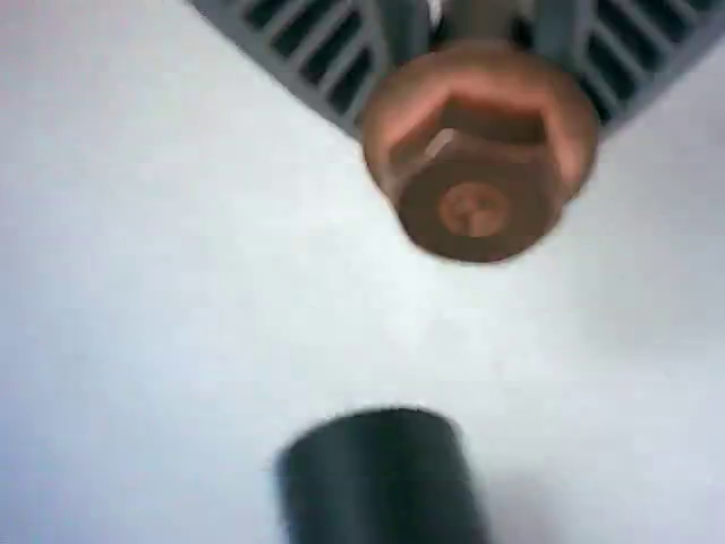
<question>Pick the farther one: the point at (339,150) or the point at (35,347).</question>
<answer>the point at (35,347)</answer>
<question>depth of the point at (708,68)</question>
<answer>5.8 inches</answer>
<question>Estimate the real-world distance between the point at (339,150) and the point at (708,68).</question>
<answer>4.3 inches</answer>
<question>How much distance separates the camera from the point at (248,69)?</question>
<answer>5.6 inches</answer>
